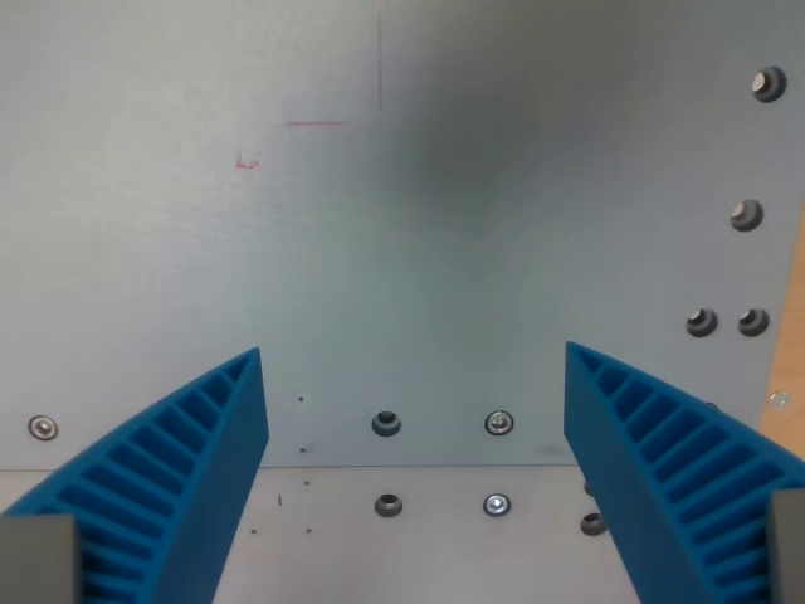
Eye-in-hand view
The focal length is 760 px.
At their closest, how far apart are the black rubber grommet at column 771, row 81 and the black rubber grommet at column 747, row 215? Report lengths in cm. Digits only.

5

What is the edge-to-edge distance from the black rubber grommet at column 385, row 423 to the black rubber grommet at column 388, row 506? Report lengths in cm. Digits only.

4

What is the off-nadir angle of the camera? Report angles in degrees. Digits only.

21

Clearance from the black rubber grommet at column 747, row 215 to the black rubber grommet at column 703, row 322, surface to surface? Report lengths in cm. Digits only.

5

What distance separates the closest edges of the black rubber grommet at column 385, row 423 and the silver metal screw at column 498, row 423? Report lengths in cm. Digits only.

5

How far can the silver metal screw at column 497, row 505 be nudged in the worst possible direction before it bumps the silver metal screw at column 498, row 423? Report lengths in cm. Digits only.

4

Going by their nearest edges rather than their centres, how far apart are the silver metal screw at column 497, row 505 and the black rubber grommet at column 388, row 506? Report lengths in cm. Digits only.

5

